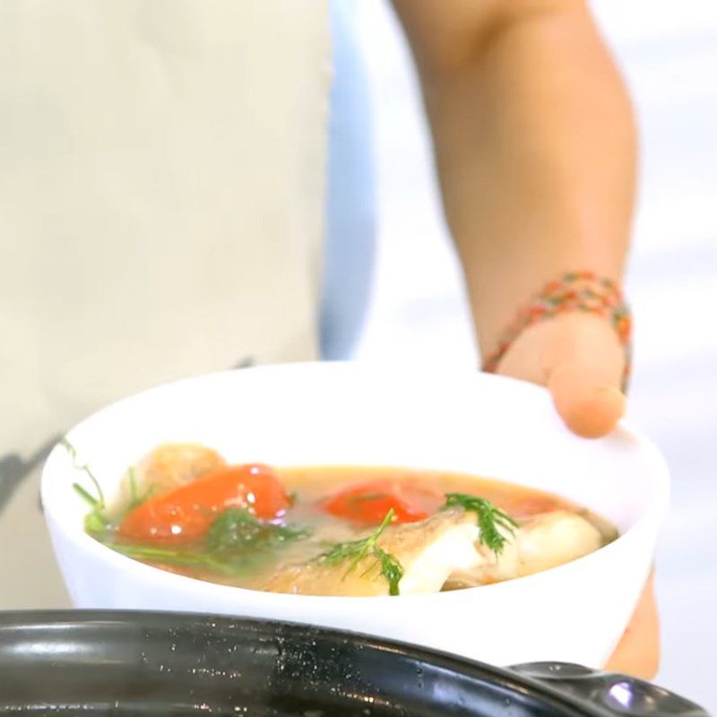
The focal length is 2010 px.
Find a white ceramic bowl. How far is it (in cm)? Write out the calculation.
Position in the image: (401, 440)
Endpoints: (51, 458), (656, 534)
Size in the image = sqrt((656 - 51)**2 + (534 - 458)**2) = 610 px
Actual size ~ 20.2 cm
Distance = focal length * actual size / size in the image = 2010 * 20.2 / 610 = 66.6 cm
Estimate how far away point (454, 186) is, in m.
0.95
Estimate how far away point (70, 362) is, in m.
0.83
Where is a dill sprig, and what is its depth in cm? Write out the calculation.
Position in the image: (220, 546)
Endpoints: (104, 544), (306, 535)
Size in the image = sqrt((306 - 104)**2 + (544 - 535)**2) = 202 px
Actual size ~ 6.2 cm
Distance = focal length * actual size / size in the image = 2010 * 6.2 / 202 = 61.7 cm
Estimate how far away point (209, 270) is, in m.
0.88
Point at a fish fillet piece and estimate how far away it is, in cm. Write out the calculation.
Position in the image: (407, 548)
Endpoints: (262, 589), (477, 539)
Size in the image = sqrt((477 - 262)**2 + (589 - 539)**2) = 221 px
Actual size ~ 6.3 cm
Distance = focal length * actual size / size in the image = 2010 * 6.3 / 221 = 57.3 cm
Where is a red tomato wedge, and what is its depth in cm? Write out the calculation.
Position in the image: (205, 505)
Endpoints: (119, 531), (279, 481)
Size in the image = sqrt((279 - 119)**2 + (531 - 481)**2) = 168 px
Actual size ~ 5.3 cm
Distance = focal length * actual size / size in the image = 2010 * 5.3 / 168 = 63.4 cm
